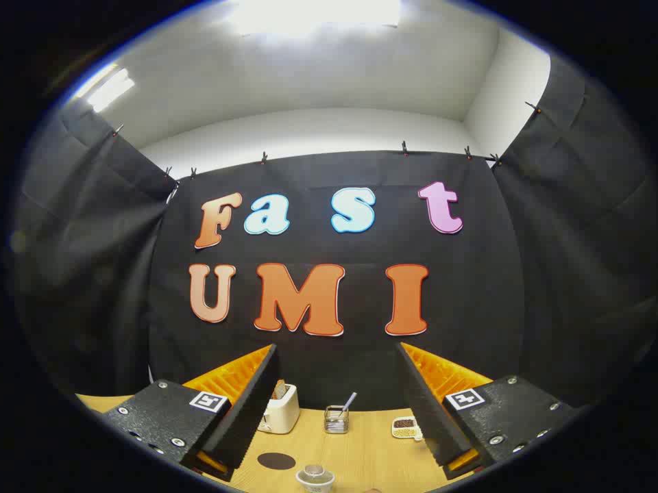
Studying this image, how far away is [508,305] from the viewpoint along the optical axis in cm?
63.6

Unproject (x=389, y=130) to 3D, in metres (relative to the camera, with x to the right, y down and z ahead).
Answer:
(0.505, -1.152, 1.640)

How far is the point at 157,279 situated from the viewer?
38.21 inches

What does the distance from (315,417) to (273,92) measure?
2.75m

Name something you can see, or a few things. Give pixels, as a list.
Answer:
- table (367, 451)

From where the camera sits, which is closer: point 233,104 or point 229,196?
point 229,196

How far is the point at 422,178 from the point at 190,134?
8.558ft

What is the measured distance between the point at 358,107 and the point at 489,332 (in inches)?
94.94

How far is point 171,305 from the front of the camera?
892 mm

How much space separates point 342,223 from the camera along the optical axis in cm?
90.0

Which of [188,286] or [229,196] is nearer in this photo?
[188,286]

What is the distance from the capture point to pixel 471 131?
66.93 inches

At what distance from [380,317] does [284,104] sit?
7.736 ft

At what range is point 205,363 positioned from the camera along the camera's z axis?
2.480 feet

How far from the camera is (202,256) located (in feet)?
3.19

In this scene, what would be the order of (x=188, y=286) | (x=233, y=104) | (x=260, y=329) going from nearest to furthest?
1. (x=260, y=329)
2. (x=188, y=286)
3. (x=233, y=104)

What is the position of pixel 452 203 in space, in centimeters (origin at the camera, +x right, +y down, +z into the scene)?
(53.5, -22.1, 86.5)

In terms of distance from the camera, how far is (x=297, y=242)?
89.8cm
